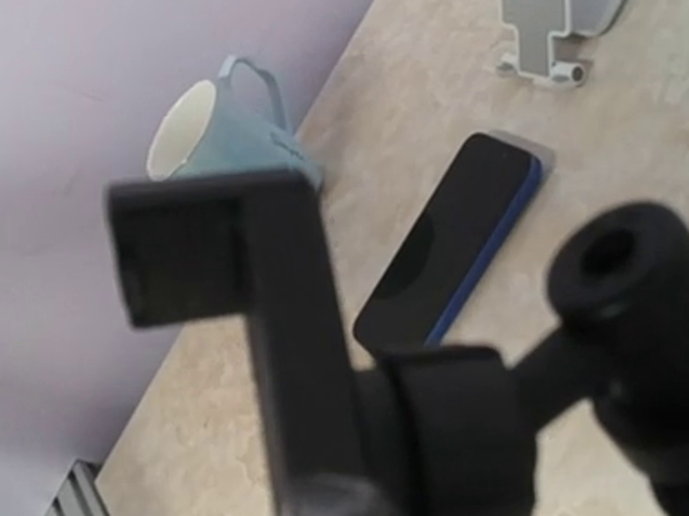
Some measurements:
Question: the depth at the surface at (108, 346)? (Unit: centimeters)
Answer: 78.7 cm

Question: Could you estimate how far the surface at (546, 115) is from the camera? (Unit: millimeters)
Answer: 528 mm

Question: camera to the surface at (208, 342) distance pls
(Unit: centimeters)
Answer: 71.6 cm

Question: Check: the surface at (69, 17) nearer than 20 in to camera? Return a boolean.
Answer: false

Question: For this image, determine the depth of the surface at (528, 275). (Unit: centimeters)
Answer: 48.7 cm

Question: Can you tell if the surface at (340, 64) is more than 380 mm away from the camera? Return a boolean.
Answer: true

